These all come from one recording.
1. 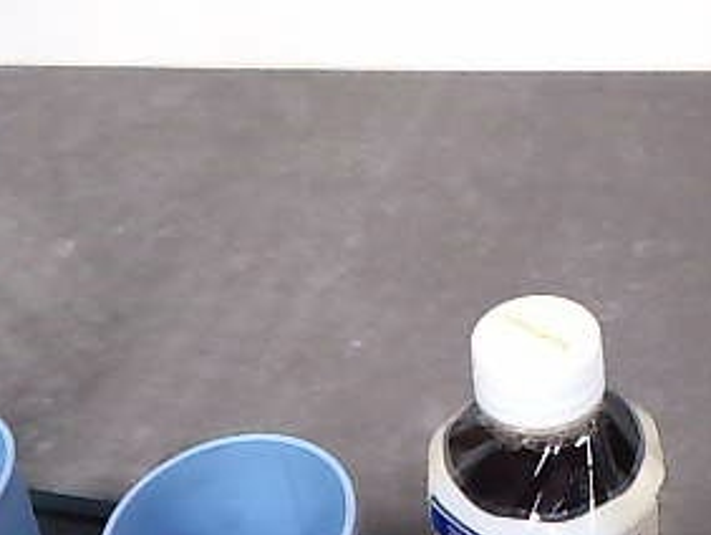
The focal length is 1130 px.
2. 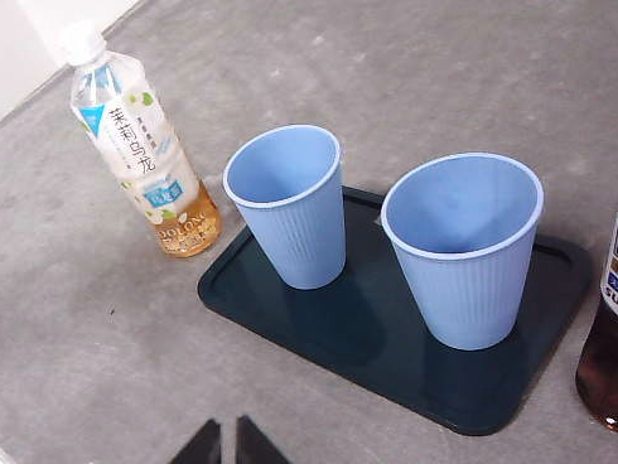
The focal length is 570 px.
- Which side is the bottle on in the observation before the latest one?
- right
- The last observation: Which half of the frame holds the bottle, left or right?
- left
